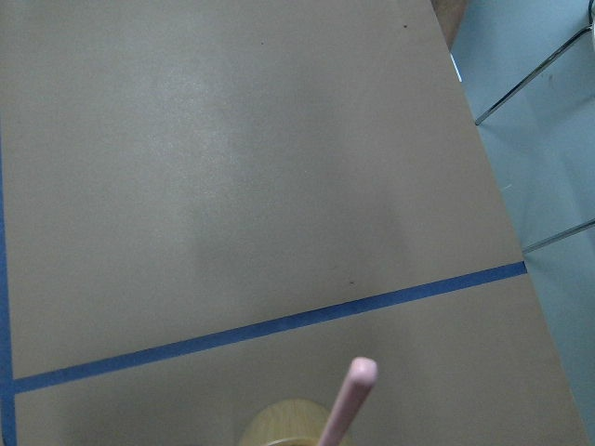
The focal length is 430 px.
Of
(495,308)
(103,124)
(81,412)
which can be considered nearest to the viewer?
(81,412)

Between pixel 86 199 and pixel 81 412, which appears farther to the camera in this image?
pixel 86 199

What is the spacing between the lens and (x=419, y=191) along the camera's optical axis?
356mm

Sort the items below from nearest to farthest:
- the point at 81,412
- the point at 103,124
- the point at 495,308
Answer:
the point at 81,412
the point at 495,308
the point at 103,124

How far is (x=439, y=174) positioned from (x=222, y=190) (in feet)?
0.592

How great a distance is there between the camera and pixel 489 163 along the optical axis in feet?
1.197

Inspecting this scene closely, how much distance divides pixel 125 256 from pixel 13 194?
4.10 inches

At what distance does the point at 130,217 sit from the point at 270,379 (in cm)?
16.5

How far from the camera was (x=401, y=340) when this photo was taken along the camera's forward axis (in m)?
0.325

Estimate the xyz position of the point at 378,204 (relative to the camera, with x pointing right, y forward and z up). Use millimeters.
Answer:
(66, 351, 14)

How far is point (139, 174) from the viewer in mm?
348

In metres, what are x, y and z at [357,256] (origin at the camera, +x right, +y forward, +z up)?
(0.046, 0.340, -0.028)

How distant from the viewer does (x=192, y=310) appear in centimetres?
32.4

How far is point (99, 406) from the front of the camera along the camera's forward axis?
304 mm

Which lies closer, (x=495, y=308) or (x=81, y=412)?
(x=81, y=412)

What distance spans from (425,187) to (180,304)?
0.711ft

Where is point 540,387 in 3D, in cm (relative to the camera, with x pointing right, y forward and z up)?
(18.1, 32.2, -12.5)

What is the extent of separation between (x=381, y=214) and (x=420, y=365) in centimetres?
12.0

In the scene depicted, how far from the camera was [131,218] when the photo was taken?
1.111 ft

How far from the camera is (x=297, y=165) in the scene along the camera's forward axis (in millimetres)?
356

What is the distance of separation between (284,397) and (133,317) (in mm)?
127

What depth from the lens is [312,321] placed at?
32.6 cm
